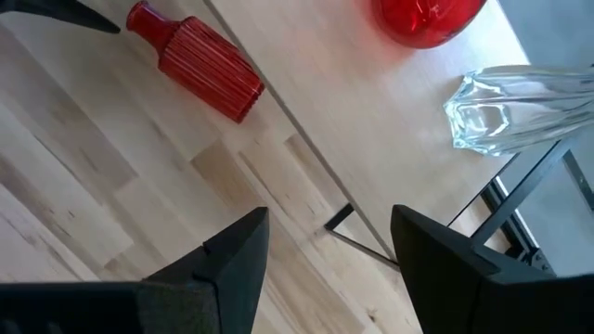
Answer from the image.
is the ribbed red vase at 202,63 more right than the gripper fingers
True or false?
false
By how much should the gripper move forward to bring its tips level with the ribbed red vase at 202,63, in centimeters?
18 centimeters
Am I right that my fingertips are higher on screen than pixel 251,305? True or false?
true
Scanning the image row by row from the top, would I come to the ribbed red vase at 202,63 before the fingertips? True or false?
true
